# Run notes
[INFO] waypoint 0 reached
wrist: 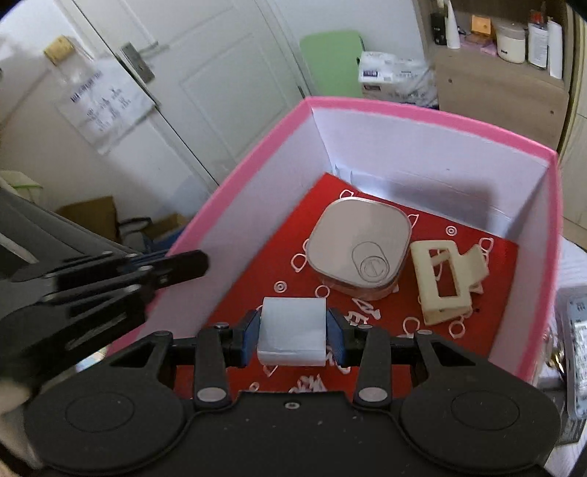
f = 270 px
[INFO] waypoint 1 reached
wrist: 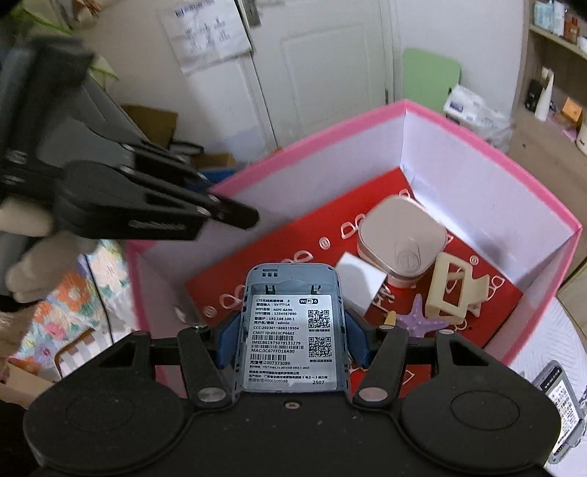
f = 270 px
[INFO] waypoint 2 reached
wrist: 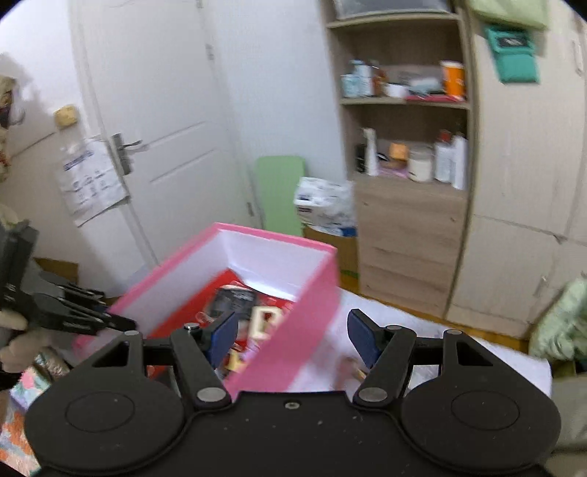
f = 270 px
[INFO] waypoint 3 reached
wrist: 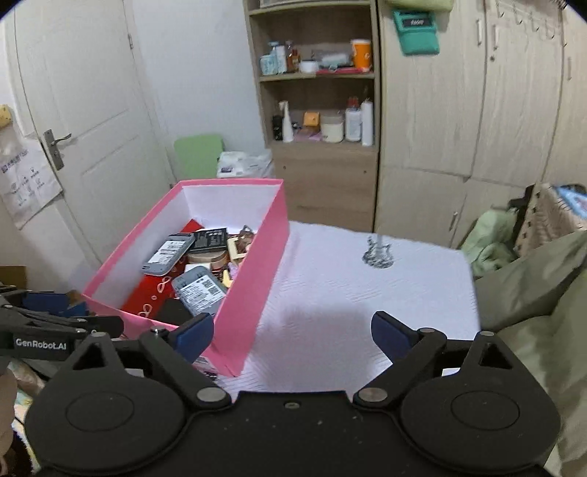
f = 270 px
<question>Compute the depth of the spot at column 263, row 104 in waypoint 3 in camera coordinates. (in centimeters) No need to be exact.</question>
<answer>approx. 106 cm</answer>
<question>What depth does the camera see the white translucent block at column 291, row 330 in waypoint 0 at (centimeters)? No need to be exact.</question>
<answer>approx. 13 cm</answer>
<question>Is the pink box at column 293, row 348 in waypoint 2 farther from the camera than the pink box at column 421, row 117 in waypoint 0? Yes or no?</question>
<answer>yes</answer>
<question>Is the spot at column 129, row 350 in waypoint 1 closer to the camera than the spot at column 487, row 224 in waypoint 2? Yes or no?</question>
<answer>yes</answer>
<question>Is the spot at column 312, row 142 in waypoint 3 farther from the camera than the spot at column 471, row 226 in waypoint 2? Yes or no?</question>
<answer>yes</answer>
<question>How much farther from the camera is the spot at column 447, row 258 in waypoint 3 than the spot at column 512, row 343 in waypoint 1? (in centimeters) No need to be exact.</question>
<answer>32 cm</answer>
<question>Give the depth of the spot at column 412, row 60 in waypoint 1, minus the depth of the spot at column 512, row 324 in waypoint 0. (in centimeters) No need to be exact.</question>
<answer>100 cm</answer>
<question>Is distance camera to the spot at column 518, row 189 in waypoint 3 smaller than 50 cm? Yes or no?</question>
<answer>no</answer>
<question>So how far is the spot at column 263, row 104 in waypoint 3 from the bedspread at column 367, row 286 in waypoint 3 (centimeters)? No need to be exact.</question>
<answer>approx. 99 cm</answer>
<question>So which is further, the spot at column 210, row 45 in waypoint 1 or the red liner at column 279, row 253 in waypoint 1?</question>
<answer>the spot at column 210, row 45 in waypoint 1</answer>
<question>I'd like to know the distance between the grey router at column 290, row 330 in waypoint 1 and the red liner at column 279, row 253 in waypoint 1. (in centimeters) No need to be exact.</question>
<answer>approx. 14 cm</answer>
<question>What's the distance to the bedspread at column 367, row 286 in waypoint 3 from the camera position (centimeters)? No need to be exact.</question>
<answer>approx. 41 cm</answer>
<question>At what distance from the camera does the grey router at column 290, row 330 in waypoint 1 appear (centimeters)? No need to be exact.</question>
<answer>approx. 12 cm</answer>
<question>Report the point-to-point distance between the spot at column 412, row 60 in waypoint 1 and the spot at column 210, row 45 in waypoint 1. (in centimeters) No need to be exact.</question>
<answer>approx. 106 cm</answer>
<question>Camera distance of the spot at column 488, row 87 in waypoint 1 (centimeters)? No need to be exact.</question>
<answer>approx. 85 cm</answer>
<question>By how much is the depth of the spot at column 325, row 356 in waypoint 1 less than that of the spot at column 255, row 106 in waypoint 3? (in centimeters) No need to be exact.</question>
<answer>126 cm</answer>
